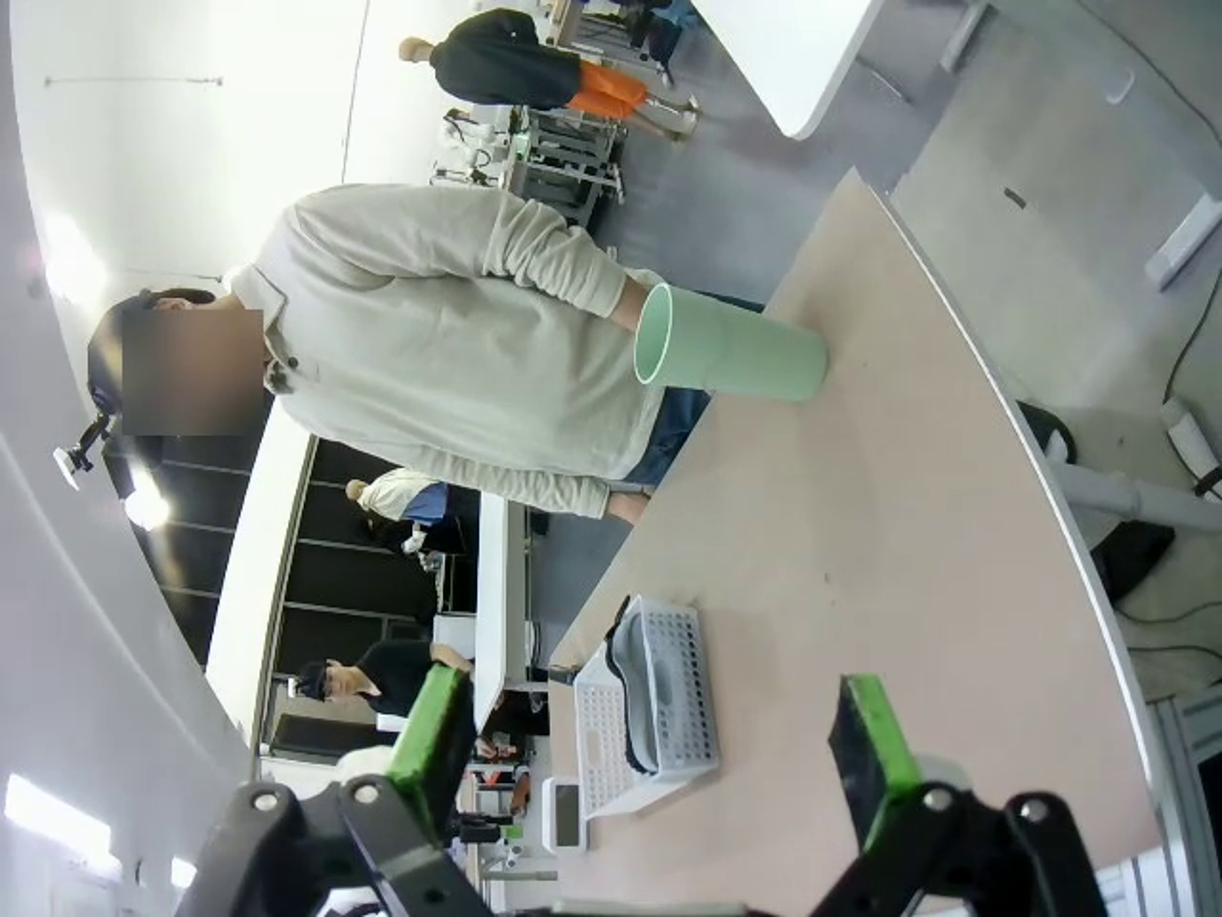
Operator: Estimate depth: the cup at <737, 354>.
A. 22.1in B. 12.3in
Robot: A. 22.1in
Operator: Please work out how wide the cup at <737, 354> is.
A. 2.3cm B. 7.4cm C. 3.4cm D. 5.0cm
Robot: B. 7.4cm
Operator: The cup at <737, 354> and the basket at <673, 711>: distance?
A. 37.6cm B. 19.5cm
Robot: A. 37.6cm
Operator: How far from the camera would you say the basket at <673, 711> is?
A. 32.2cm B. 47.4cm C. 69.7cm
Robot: C. 69.7cm
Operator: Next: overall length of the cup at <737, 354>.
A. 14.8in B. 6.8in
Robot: B. 6.8in
